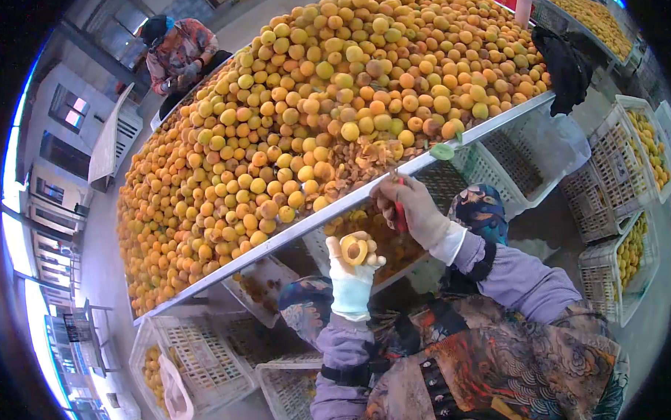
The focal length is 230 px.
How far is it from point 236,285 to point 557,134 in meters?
1.513

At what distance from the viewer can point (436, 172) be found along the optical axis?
84.8cm

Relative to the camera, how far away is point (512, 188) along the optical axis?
0.504m

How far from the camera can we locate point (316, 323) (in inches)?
15.76

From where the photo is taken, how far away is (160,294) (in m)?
0.534

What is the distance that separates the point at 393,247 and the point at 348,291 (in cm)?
34.9

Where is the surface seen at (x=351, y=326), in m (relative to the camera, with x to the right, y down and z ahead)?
(0.024, 0.186, 0.328)

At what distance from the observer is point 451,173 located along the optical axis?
0.821 m

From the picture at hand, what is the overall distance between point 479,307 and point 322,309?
306mm

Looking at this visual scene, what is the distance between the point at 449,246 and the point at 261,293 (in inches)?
34.78

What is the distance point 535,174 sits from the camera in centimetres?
68.2

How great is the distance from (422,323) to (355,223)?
0.474m

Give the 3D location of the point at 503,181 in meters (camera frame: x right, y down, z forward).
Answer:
(0.508, -0.088, 0.544)

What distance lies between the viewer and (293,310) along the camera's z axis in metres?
0.400

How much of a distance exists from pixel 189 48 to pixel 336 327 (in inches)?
59.71

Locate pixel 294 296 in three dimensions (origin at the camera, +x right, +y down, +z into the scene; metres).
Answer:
(-0.080, 0.166, 0.411)

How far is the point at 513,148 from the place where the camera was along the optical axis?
0.751 meters

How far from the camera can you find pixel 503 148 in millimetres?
761
